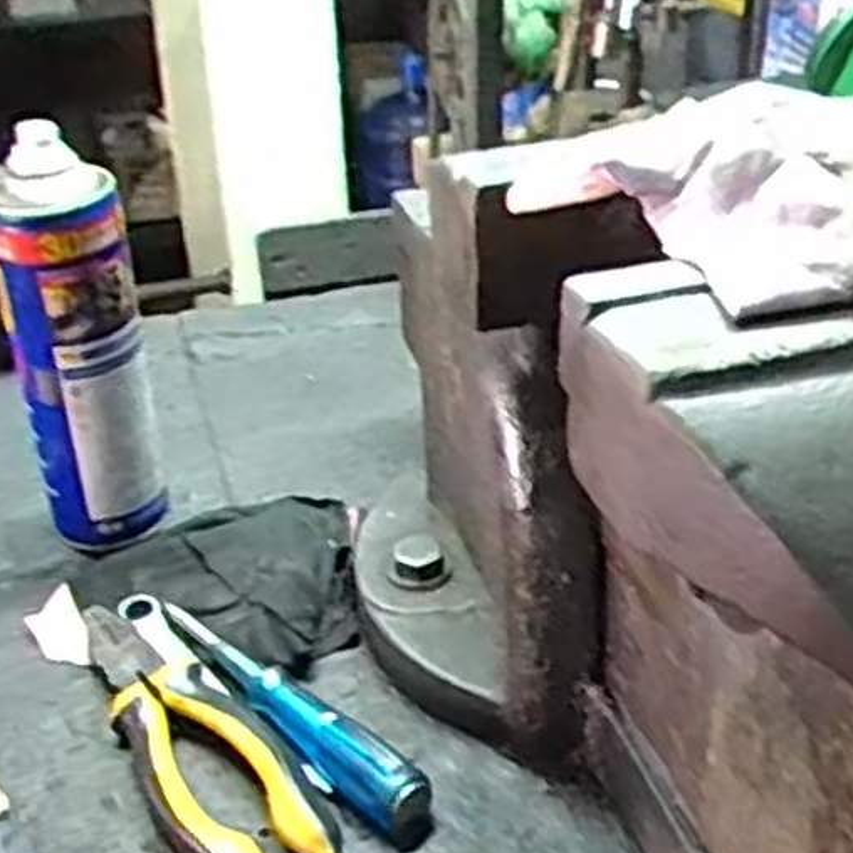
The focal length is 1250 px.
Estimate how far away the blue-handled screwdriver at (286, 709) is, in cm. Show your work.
Edge pixels: (165, 614), (433, 824)
True span across the view: about 15.2 cm
Span in pixels = sqrt((433 - 165)^2 + (824 - 614)^2) = 340 px
Distance = focal length * true span / span in pixels = 1250 * 15.2 / 340 = 55.9 cm
